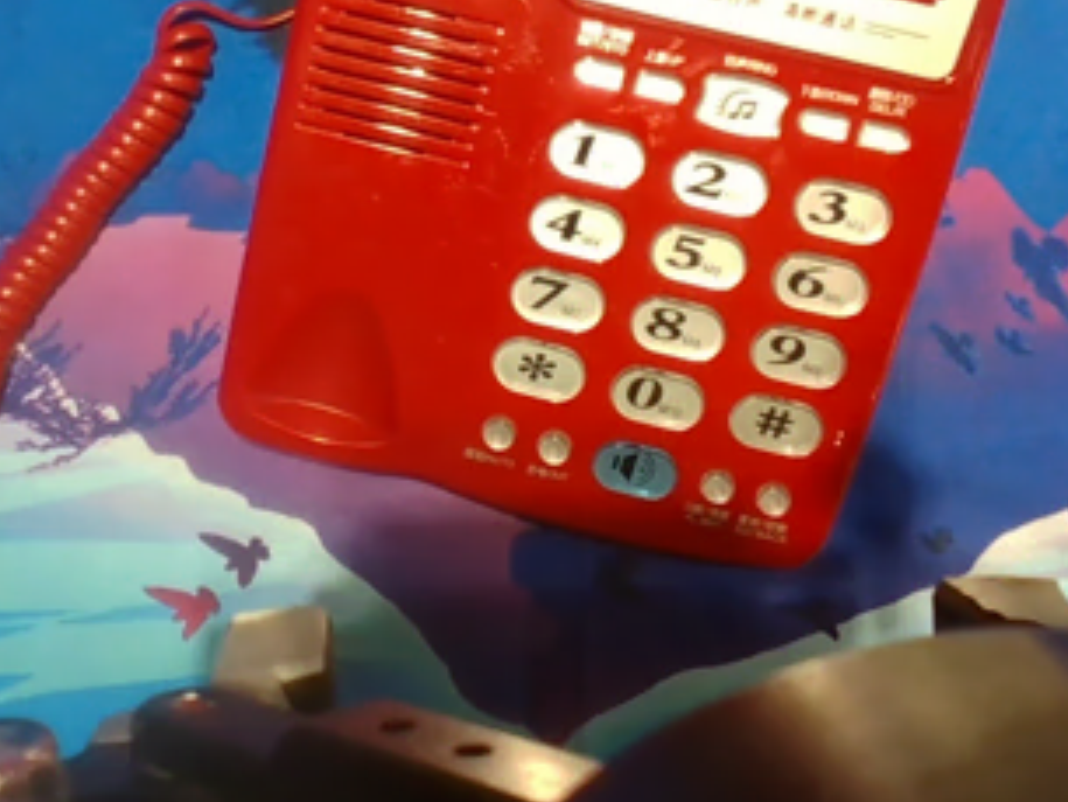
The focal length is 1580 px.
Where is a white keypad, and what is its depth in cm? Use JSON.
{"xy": [576, 225], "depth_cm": 38.5}
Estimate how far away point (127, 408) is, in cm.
42.9
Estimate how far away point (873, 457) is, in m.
0.427
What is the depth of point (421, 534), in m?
0.429
